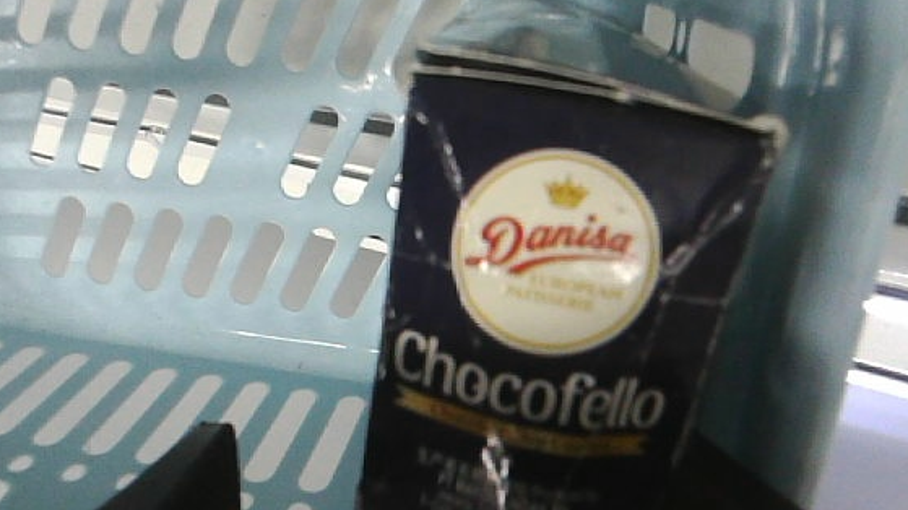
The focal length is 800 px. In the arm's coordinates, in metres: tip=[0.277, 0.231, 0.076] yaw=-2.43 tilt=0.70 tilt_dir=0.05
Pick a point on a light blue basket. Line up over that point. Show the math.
Light blue basket: pixel (158, 101)
Where the gripper would land: (433, 477)
Offset right in the image ≈ -0.145 m
Offset up in the image ≈ 0.089 m
Image right, in the arm's axes = (cos(yaw), sin(yaw)) = (cos(-2.43), sin(-2.43)) = (-0.757, -0.653)
Image up, in the arm's axes = (-sin(yaw), cos(yaw)) = (0.653, -0.757)
Move = offset right × image right + offset up × image up = -0.145 × (-0.757, -0.653) + 0.089 × (0.653, -0.757) = (0.168, 0.027) m
Target = tip + move = (0.277, 0.231) + (0.168, 0.027) = (0.445, 0.258) m
Length of the move = √(0.168² + 0.027²) = 0.170 m
Lined up already (within 0.02 m)? 0.170 ≥ 0.02, so no
